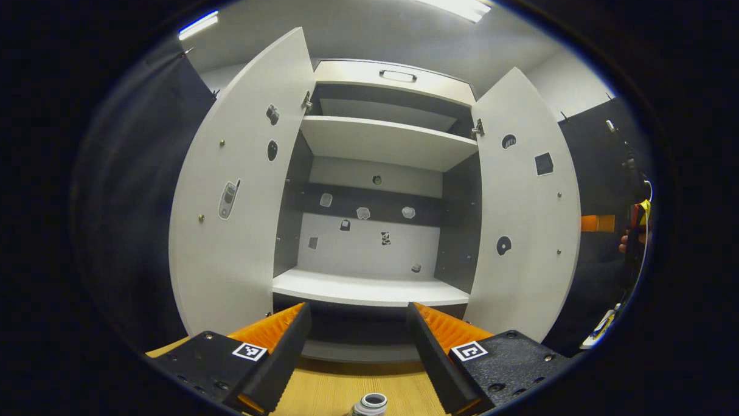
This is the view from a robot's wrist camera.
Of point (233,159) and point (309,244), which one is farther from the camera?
Point (309,244).
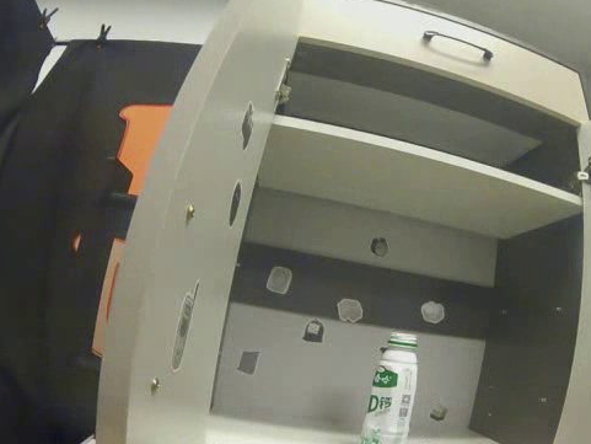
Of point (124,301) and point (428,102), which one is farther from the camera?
Point (428,102).
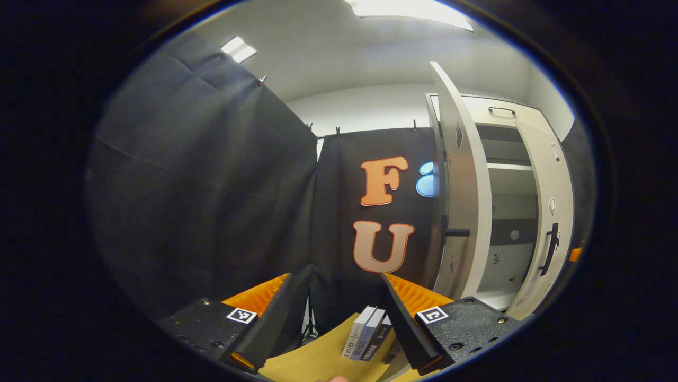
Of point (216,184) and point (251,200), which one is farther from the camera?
Point (251,200).
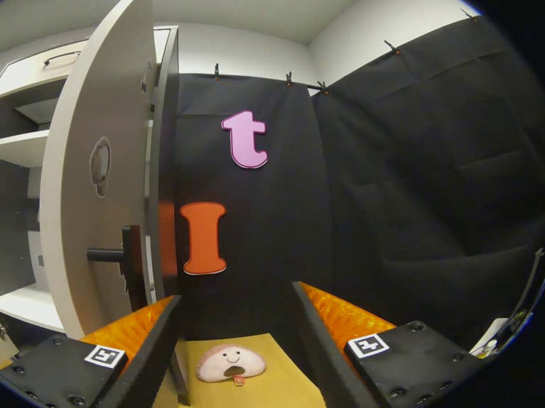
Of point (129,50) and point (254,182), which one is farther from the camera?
Point (254,182).
